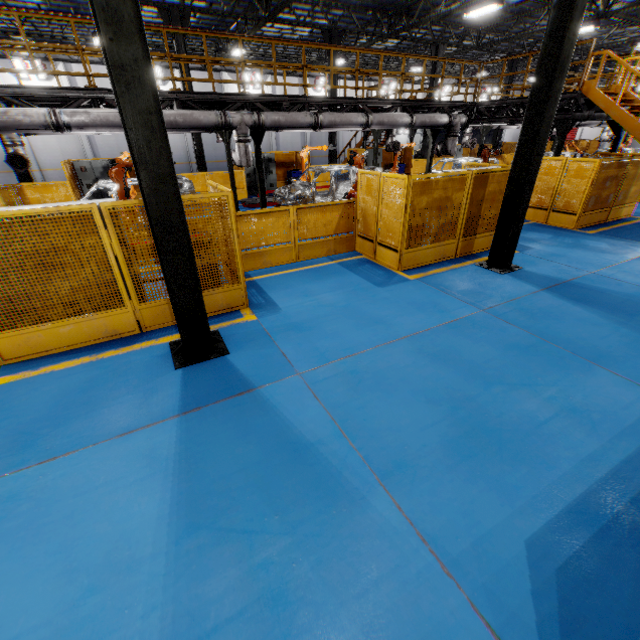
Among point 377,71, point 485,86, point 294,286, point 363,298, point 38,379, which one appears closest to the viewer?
point 38,379

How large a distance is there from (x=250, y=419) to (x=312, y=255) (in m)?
6.05

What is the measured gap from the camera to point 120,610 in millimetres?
2407

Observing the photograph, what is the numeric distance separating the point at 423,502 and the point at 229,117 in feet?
34.3

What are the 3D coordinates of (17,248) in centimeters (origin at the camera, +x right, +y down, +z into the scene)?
(-439, -104, 469)

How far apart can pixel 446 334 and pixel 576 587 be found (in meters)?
3.64

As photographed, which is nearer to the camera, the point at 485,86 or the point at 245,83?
the point at 245,83

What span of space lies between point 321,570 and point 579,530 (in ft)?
7.52

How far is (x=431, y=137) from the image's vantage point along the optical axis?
13556mm

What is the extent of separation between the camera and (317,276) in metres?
8.08

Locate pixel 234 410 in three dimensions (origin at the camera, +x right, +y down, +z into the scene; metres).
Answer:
(-1.10, 1.17, 4.16)

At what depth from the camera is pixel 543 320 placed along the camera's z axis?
19.7ft

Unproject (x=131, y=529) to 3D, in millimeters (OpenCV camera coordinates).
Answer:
(-1704, 1897, 2904)

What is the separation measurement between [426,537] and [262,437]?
6.40ft

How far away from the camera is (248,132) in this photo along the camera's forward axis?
31.9ft

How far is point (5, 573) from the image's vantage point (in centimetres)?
263

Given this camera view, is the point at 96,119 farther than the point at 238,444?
Yes

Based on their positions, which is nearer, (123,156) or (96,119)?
(96,119)

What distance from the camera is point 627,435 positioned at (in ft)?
12.2

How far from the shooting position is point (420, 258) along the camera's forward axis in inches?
333

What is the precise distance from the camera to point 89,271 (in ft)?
16.7

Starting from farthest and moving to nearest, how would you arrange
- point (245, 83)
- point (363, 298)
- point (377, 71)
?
point (377, 71) → point (245, 83) → point (363, 298)

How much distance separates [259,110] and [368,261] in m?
9.37
